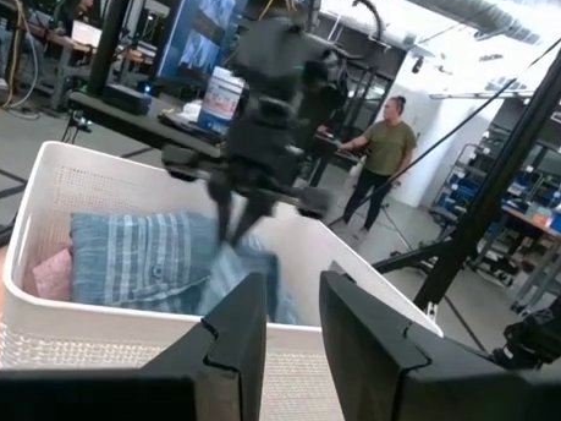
1. Say the depth of the pink cloth near column 48, row 273. Tell me briefly.
Somewhere near 34.9cm.
2. I'm wondering how far the pink cloth near column 48, row 273 is from the shirt near column 139, row 267. Answer in a sentence.
I'd say 8.6cm.
3. Along the viewing direction, how far away is the point at column 164, row 138? Tell me briefly.
111.0cm or so.
